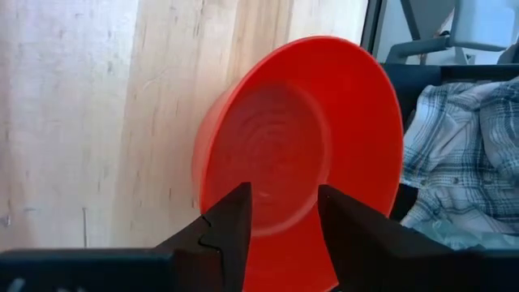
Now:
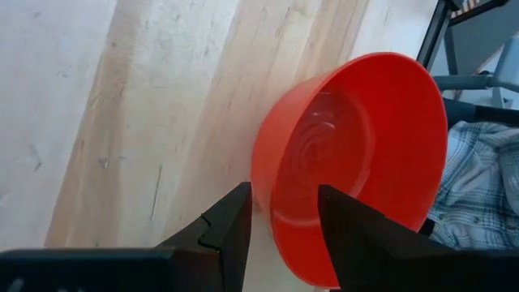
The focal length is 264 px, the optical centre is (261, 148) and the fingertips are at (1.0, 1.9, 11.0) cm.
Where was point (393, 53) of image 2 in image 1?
[321, 37]
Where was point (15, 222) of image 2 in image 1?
out of view
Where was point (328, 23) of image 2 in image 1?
[254, 13]
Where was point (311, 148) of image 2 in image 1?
[263, 151]
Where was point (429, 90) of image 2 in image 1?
[372, 69]
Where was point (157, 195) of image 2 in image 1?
[87, 238]
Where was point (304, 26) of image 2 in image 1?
[226, 20]
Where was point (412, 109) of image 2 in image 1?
[362, 92]
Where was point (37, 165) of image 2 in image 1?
out of view
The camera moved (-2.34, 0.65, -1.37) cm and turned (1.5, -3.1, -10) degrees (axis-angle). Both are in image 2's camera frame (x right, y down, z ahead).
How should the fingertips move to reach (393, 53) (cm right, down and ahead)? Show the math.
Same point in image 1: (321, 37)
Lens distortion: small
Corrected for the turn = (321, 37) rotated by (-1.5, 3.1, 10) degrees = (353, 57)
Parallax in x = 353 - 393 = -40 px
Pixels from centre = 353 - 261 = 92 px
Depth = (focal length * move right - pixels from centre * move ahead) / parallax = (264 * (-2.34) - 92 * (-1.37)) / (-40) = (-617.76 - (-126.04)) / (-40) = -491.72 / (-40) = 12.3 cm
Right of the camera = (x - centre x) * depth / focal length = (393 - 261) * 12.3 / 264 = 6.2 cm
Down from the camera = (y - centre y) * depth / focal length = (53 - 148) * 12.3 / 264 = -4.4 cm
Offset = (right, down, depth) - fingertips = (6.2, -4.4, 12.3) - (1.0, 1.9, 11.0) = (5.2, -6.3, 1.3) cm
Between the fingers? no
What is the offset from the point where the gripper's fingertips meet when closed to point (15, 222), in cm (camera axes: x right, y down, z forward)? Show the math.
Same point in image 1: out of view, so can't triangulate
Depth: about 10.3 cm
Right of the camera: about -9.8 cm
Down from the camera: about 2.9 cm
Offset = (right, down, depth) - fingertips = (-9.8, 2.9, 10.3) - (1.0, 1.9, 11.0) = (-10.8, 1.0, -0.7) cm
Between the fingers? no
